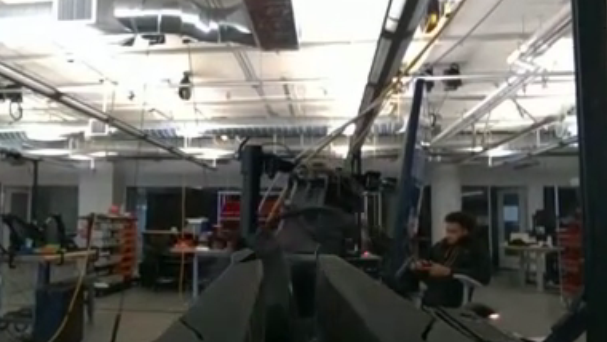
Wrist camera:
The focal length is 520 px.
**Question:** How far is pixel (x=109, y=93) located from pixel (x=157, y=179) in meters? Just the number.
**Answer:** 1.12

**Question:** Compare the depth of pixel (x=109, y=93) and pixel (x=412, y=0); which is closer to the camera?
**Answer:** pixel (x=412, y=0)

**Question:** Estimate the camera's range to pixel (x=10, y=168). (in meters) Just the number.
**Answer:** 5.18

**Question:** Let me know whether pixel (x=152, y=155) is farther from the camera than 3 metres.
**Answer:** yep

